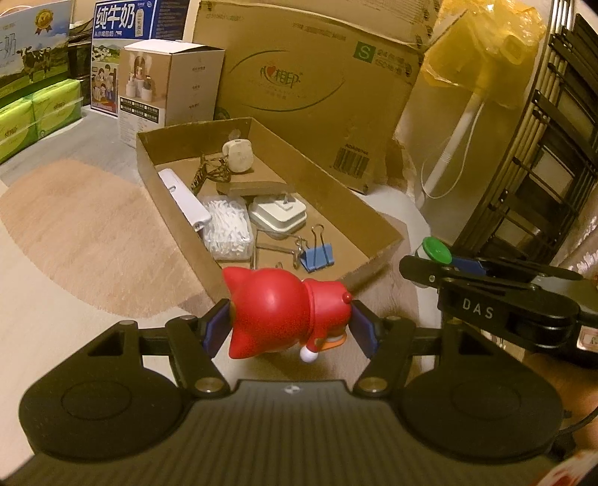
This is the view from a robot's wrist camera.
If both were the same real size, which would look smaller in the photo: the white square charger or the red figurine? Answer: The white square charger
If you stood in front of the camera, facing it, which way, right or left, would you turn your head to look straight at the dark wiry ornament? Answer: Right
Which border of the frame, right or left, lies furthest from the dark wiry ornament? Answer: Right
